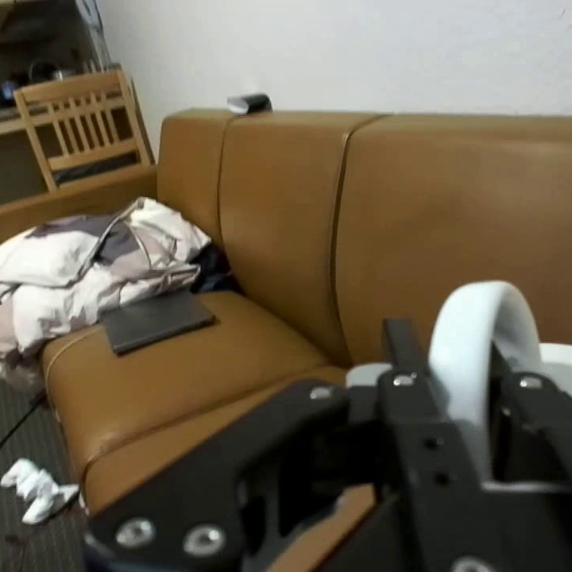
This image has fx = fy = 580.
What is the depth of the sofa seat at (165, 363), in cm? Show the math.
True span: about 49.2 cm
Endpoints: (58, 413), (271, 314)
Apparent span = sqrt((271 - 58)^2 + (413 - 314)^2) = 235 px
Distance = focal length * true span / apparent span = 580 * 49.2 / 235 = 121.4 cm
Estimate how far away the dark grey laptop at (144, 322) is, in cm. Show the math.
True span: about 22.0 cm
Endpoints: (107, 335), (200, 304)
Apparent span = sqrt((200 - 107)^2 + (335 - 304)^2) = 98 px
Distance = focal length * true span / apparent span = 580 * 22.0 / 98 = 130.2 cm
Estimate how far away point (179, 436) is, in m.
0.995
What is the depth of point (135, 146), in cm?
273.8
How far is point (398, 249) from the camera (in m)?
0.899
